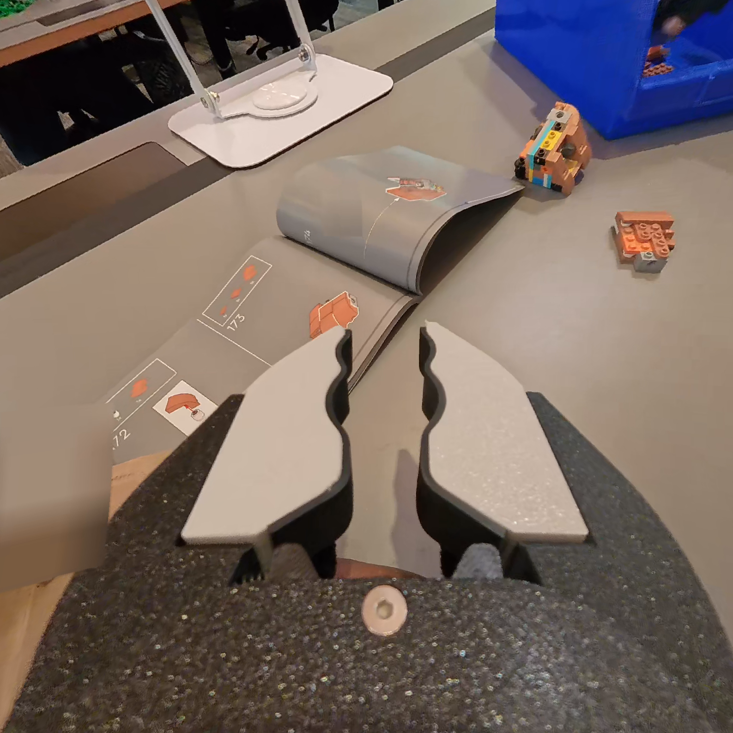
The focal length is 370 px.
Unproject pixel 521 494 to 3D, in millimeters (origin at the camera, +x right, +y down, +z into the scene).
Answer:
(29, 24, 68)

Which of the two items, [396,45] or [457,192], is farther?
[396,45]

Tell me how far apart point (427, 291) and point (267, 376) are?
0.179m

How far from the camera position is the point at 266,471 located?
0.076 m

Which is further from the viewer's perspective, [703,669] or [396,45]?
[396,45]

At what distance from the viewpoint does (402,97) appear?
1.330 ft

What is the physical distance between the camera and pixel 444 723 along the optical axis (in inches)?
1.62

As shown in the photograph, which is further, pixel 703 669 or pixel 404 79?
pixel 404 79

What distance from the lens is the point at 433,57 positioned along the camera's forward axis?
44.9 cm

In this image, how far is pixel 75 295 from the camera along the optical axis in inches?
11.77

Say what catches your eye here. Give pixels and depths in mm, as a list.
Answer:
- small orange-brown sub-assembly (644, 239): 240 mm
- blue bin (568, 23): 318 mm
- brown multi-coloured lego build (553, 149): 269 mm
- open instruction booklet (328, 258): 271 mm

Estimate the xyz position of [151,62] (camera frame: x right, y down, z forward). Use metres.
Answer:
(-1.002, -1.436, 1.773)

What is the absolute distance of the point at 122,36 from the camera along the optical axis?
124.9 centimetres

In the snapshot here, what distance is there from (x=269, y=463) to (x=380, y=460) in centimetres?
13.0

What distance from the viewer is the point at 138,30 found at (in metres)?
1.263

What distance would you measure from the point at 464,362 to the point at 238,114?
0.451 m

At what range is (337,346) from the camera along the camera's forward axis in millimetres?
114

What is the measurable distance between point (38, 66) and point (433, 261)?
5.857 feet
